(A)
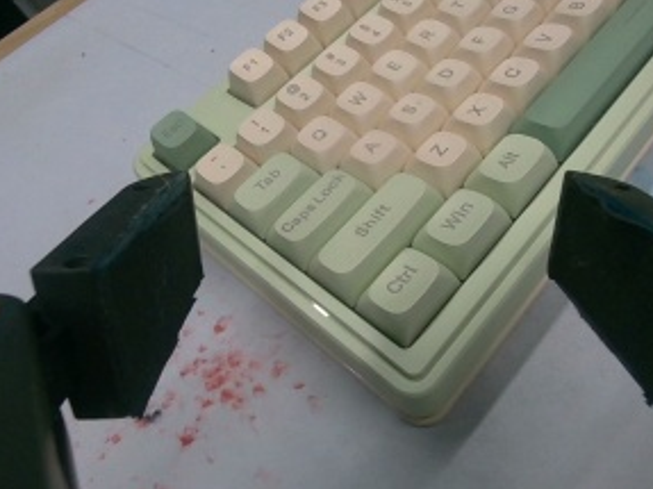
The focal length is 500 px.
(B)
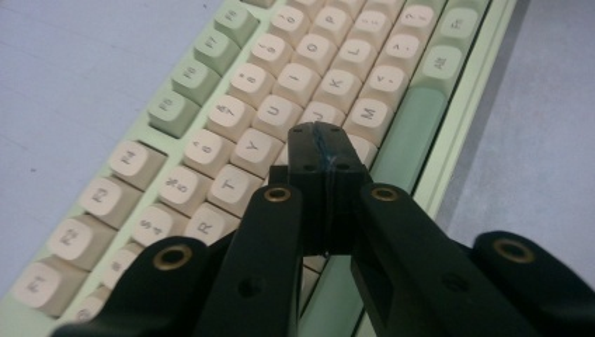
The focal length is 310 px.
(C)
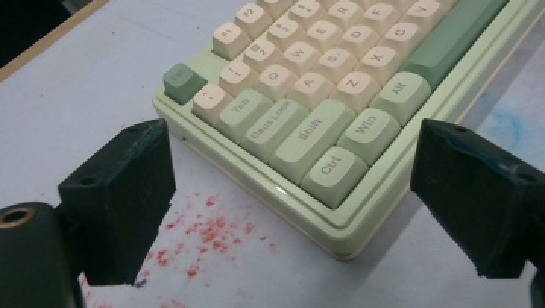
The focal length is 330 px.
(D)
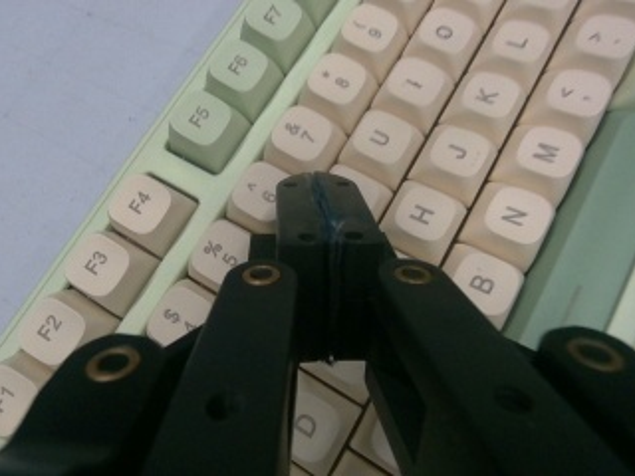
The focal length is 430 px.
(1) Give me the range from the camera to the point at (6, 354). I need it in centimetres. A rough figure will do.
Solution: 10
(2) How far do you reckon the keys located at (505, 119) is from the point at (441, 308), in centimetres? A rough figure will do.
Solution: 7
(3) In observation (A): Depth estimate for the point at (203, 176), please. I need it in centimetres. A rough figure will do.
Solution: 16
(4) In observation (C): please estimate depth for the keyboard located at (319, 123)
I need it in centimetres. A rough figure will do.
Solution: 14
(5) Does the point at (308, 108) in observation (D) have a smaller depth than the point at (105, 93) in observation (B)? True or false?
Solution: true
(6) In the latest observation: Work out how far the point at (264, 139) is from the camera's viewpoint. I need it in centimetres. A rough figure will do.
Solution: 12
